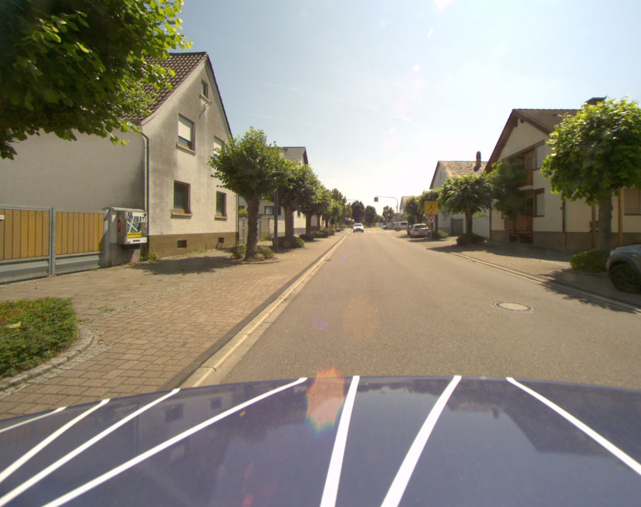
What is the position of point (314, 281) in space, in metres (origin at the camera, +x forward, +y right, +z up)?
(9.11, -0.08, -0.81)

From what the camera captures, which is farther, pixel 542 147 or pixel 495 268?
pixel 542 147

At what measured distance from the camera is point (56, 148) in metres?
4.75

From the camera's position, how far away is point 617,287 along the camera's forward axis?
5.96 metres

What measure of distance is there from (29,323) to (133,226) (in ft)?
22.5

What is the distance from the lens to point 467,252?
17.3 m

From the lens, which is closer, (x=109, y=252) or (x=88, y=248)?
(x=88, y=248)

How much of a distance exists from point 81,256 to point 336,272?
283 inches

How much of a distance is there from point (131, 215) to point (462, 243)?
17.7 m

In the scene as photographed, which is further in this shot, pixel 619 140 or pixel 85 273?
pixel 85 273

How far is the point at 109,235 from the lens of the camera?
9.85 m

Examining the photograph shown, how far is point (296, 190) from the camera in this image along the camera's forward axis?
16838mm

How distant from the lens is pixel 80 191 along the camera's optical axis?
36.9 feet

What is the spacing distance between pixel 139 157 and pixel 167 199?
195cm

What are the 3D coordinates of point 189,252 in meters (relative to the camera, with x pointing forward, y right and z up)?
(14.03, -5.59, 0.12)

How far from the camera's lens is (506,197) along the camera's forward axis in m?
18.0

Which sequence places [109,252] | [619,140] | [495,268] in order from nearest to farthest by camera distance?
1. [619,140]
2. [109,252]
3. [495,268]

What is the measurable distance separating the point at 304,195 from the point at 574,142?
1241cm

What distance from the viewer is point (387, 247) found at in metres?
20.5

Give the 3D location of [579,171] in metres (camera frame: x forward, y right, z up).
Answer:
(7.65, 7.58, 2.35)

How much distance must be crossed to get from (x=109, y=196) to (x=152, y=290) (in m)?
5.43

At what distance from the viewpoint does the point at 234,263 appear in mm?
12354

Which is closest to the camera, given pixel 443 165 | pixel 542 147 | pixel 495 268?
pixel 495 268
